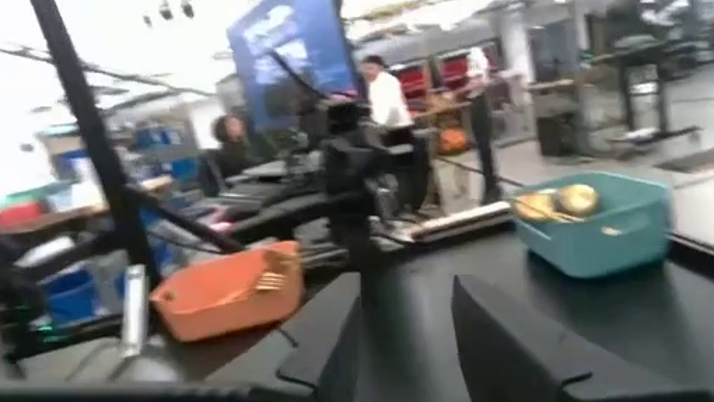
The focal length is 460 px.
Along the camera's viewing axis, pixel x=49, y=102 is 3254 mm out.
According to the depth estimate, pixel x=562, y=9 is 4537 mm from the camera.
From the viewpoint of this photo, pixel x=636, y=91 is 4302 mm away.
